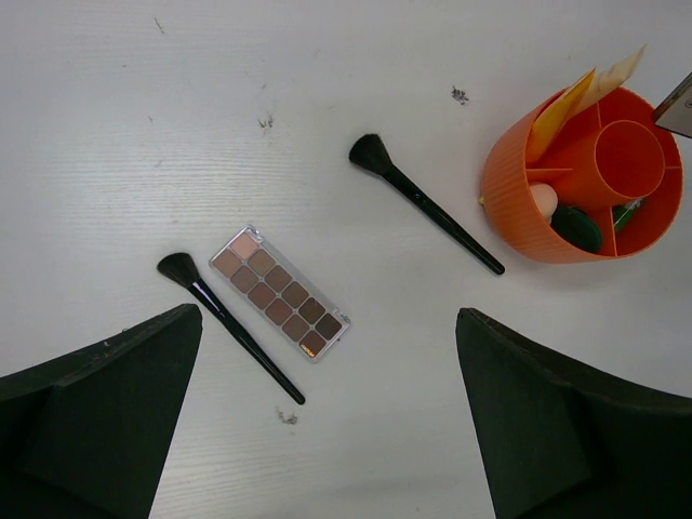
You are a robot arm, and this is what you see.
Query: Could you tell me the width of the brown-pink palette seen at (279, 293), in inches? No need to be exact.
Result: 2 in
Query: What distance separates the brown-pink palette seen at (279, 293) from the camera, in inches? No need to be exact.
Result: Close to 15 in.
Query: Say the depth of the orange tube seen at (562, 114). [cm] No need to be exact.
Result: I'd estimate 32 cm.
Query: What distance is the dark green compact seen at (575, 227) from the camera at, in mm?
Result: Depth: 347 mm.
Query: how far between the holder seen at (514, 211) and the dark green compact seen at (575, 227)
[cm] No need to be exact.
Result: My estimate is 5 cm.
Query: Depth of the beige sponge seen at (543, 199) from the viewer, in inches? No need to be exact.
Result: 14 in.
